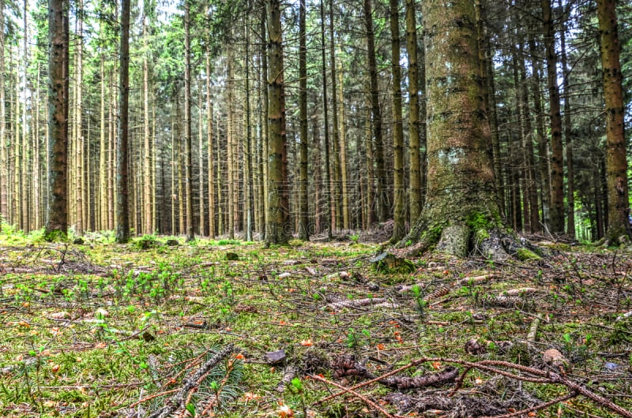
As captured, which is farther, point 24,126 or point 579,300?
point 24,126

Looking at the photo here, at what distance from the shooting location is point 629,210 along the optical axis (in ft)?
22.2

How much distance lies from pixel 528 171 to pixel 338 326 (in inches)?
795

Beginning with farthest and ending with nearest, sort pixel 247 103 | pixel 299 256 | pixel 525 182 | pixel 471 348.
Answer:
pixel 525 182 > pixel 247 103 > pixel 299 256 > pixel 471 348

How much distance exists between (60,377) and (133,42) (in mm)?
21742

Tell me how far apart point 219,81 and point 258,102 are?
8.72 m

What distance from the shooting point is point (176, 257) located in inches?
277

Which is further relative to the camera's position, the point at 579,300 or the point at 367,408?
the point at 579,300

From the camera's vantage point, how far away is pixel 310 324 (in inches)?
104

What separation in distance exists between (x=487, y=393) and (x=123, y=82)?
11.7 metres

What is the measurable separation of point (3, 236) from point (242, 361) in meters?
13.5

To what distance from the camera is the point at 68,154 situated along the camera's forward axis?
22922 mm

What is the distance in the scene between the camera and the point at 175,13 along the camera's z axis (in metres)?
17.5

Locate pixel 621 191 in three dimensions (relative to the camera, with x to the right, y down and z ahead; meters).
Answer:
(6.04, -0.35, 6.95)

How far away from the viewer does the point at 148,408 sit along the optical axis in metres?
1.49

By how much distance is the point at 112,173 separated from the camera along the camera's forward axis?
68.2 ft

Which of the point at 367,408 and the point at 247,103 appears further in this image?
the point at 247,103

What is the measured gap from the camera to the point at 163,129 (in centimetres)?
3381

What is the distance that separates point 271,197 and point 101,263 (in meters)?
4.11

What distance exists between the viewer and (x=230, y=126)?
671 inches

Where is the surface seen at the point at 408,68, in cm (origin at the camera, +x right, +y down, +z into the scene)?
(227, -345, 860)

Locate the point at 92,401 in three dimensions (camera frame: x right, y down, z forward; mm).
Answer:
(-995, 858, 1566)

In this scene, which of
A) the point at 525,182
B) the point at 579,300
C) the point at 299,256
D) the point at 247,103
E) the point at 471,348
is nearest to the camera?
the point at 471,348
